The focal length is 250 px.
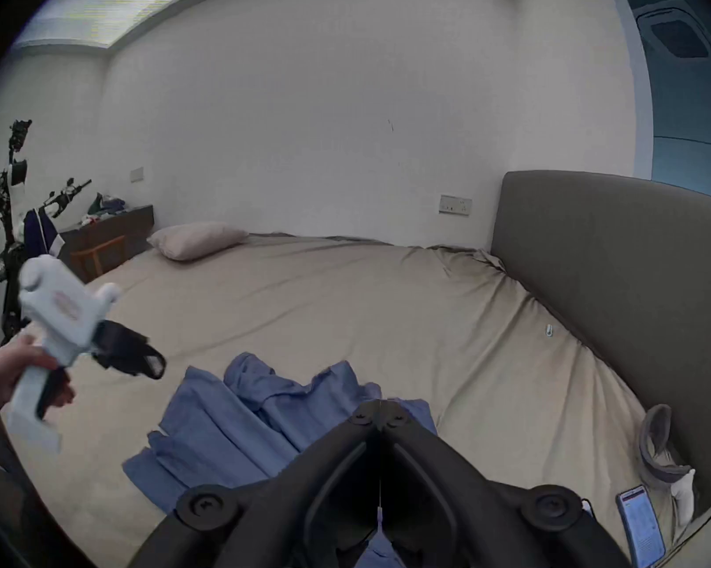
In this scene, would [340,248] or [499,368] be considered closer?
[499,368]

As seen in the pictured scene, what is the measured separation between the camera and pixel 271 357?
18.22 inches

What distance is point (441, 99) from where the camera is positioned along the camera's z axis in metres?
1.032

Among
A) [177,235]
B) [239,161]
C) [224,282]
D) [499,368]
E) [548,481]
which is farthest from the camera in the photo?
[239,161]

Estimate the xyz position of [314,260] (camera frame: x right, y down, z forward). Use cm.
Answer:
(-17.0, -9.7, 102.4)

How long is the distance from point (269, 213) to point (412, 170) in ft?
2.714

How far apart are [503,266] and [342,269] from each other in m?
0.789

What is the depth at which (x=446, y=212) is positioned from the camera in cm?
127.3

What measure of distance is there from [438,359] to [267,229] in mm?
1260

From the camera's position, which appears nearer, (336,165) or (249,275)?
(249,275)

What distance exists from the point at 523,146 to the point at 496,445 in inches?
55.19

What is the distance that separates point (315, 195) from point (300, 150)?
0.264m

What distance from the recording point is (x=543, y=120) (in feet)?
2.615

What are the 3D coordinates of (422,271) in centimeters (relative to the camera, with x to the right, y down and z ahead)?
(26.6, -5.3, 97.0)

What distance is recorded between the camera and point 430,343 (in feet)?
1.725

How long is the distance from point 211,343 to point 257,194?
1094mm

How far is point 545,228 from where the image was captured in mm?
764

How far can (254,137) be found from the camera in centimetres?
120.3

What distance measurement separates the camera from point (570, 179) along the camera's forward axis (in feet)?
1.961

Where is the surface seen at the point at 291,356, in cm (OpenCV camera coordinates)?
(-12.7, 14.1, 47.2)

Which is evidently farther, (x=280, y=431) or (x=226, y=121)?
(x=226, y=121)

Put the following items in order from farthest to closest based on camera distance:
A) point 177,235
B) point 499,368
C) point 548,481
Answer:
point 177,235 → point 499,368 → point 548,481

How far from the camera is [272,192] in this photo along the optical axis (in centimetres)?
132.4
